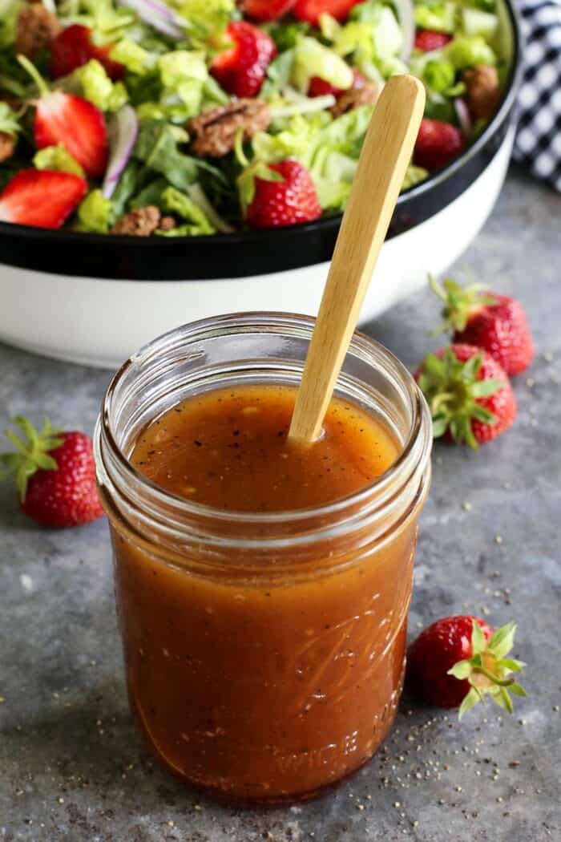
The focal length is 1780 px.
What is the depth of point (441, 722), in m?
0.51
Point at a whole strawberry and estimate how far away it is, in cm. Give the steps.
Location: (462, 663)
Edge pixels: (407, 662), (524, 664)
Apparent size = √((524 - 407)² + (664 - 662)²) = 117 px
Actual size ≈ 3.3 cm
Distance from the camera = focal length · actual size / apparent size = 1780 · 3.3 / 117 = 50.2 cm
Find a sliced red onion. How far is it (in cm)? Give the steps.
Location: (119, 147)
Edge pixels: (107, 198), (129, 105)
Apparent size = √((129 - 107)² + (198 - 105)²) = 96 px
Actual size ≈ 3.4 cm
Distance from the camera = focal length · actual size / apparent size = 1780 · 3.4 / 96 = 63.0 cm
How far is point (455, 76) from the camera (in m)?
0.70
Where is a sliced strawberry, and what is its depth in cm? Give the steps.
Location: (73, 130)
Edge pixels: (41, 97), (106, 165)
Apparent size = √((106 - 41)² + (165 - 97)²) = 94 px
Actual size ≈ 3.3 cm
Distance from the camera = focal length · actual size / apparent size = 1780 · 3.3 / 94 = 62.5 cm
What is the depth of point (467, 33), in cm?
70.5
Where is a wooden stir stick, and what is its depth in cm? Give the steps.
Location: (359, 245)
Edge pixels: (301, 439), (409, 76)
Apparent size = √((409 - 301)² + (439 - 76)²) = 379 px
Actual size ≈ 9.0 cm
Distance from the camera = focal length · actual size / apparent size = 1780 · 9.0 / 379 = 42.3 cm
